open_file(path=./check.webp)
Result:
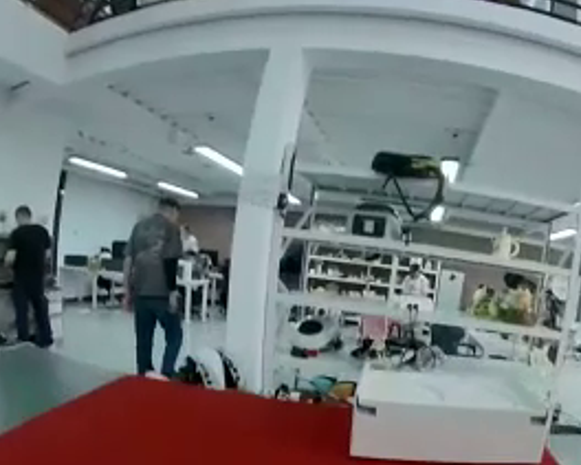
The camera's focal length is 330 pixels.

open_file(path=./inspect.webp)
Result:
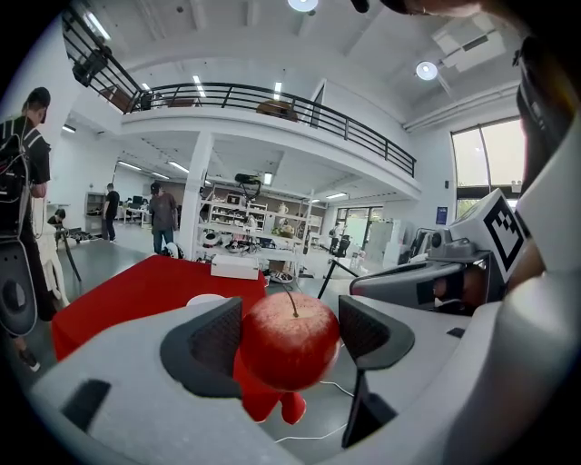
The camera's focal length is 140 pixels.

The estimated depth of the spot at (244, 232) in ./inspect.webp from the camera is 2.28 meters.
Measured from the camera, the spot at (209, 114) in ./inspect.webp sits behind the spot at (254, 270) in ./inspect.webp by 1.03 meters.
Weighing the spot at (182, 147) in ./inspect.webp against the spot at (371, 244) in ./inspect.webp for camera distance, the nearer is the spot at (182, 147) in ./inspect.webp.
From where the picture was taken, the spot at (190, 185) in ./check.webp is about 6.69 meters away.
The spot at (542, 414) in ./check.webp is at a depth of 0.27 meters.
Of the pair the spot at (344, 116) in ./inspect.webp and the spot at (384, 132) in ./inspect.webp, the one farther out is the spot at (384, 132) in ./inspect.webp.
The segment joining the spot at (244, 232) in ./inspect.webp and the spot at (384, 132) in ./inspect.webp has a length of 4.47 meters.
